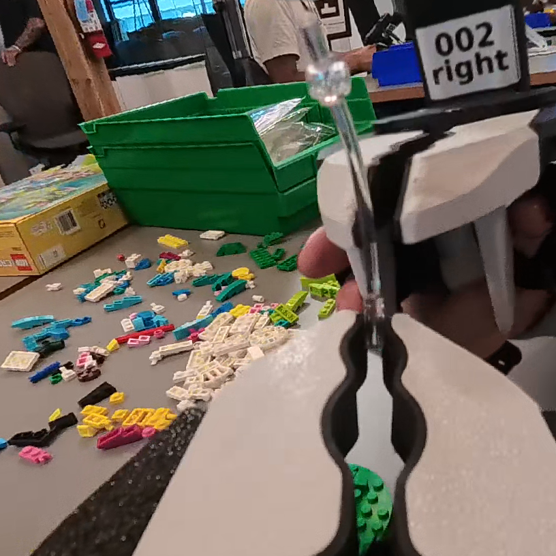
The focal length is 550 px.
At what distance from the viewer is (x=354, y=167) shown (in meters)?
0.121

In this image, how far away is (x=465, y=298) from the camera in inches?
7.97

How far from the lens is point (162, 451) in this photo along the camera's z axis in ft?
0.286

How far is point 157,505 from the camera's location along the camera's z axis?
7.7 centimetres

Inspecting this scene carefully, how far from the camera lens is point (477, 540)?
0.065 meters

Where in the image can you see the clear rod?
(356,187)

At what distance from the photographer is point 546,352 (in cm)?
31.5

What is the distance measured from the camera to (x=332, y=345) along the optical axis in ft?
0.366

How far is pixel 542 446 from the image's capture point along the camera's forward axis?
7.9cm

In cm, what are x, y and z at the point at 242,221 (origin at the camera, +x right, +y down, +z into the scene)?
(-3.3, -5.7, 64.3)
